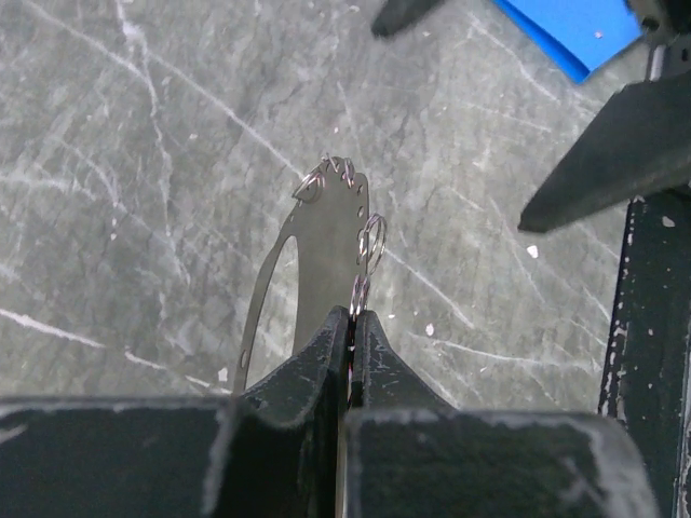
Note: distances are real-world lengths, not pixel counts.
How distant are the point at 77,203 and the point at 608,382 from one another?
0.399 m

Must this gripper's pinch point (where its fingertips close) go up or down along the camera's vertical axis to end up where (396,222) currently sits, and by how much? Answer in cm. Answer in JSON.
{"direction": "up", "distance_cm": 4.6}

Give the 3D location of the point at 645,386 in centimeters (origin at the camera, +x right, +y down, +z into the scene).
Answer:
(22.2, 9.5, 32.8)

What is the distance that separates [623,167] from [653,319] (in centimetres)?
26.5

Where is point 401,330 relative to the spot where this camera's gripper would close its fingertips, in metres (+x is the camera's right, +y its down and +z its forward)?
(0.036, 0.032, 0.176)

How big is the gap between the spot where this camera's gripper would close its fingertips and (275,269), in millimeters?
190

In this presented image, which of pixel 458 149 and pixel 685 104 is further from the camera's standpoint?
pixel 458 149

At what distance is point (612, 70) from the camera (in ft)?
1.398

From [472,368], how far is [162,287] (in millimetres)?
219

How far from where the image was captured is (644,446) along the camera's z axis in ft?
1.029

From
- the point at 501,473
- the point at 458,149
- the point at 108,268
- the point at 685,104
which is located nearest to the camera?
the point at 501,473

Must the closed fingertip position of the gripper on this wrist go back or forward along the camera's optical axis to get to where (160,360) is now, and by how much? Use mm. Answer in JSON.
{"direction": "forward", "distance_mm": 155}

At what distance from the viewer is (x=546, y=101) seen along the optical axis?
0.405m

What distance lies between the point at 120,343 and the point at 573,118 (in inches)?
15.86

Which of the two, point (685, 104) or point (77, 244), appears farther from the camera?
point (77, 244)

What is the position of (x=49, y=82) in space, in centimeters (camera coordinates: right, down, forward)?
(-22.0, -13.2, 36.0)

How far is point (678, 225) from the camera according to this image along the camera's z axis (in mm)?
376

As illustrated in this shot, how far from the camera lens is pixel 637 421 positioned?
0.319m

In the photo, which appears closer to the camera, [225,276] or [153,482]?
[153,482]

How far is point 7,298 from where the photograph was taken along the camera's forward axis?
0.307 meters

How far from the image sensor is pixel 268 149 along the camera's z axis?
0.361 meters

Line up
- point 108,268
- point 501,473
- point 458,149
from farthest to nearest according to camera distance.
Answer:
point 458,149 → point 108,268 → point 501,473

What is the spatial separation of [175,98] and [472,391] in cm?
31.0

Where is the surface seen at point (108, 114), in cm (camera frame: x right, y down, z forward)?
(-17.5, -10.7, 35.6)

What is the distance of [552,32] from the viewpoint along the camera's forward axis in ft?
1.343

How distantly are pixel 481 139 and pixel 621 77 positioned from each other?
17.1cm

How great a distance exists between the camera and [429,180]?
1.201 feet
